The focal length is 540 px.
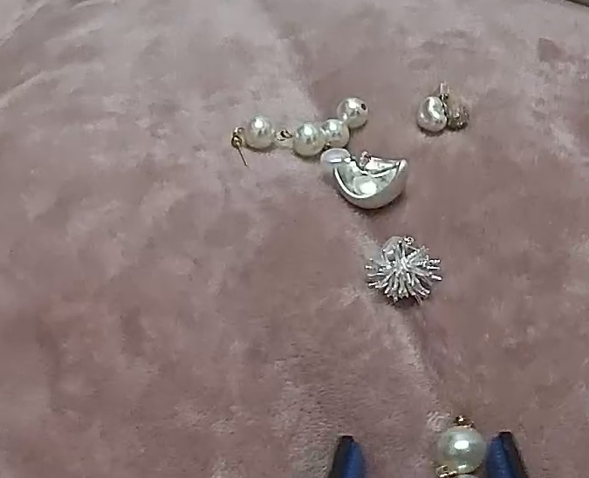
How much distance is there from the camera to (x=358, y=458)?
0.347ft

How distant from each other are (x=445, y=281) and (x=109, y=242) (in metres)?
0.10

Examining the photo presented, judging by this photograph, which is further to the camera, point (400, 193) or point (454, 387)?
point (400, 193)

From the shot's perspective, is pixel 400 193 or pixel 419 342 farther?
pixel 400 193

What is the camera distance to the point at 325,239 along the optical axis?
15.6 cm

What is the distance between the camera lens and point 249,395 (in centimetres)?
11.9

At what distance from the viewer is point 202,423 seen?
4.49 inches

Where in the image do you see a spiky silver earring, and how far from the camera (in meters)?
[405,274], 0.145 meters

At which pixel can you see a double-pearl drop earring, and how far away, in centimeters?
(462, 474), 10.5 centimeters

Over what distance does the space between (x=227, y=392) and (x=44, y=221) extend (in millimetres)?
90

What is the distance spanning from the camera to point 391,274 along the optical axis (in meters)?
0.14

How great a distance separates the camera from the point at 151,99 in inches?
8.17

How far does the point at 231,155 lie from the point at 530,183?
10.0cm

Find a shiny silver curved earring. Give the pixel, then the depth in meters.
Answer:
(372, 180), 0.170 meters

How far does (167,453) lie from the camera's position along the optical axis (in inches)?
4.30

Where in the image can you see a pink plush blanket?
(65, 261)

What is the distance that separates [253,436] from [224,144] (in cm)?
10.6

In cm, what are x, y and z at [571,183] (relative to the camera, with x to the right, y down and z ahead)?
(9.1, -2.1, 16.2)

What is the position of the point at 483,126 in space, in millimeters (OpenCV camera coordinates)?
(67, -43, 185)

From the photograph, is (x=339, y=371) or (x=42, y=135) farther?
(x=42, y=135)

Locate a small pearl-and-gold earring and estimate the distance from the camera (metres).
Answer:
(441, 112), 0.187 metres

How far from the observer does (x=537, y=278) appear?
0.14 meters

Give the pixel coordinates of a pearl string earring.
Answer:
[304, 132]
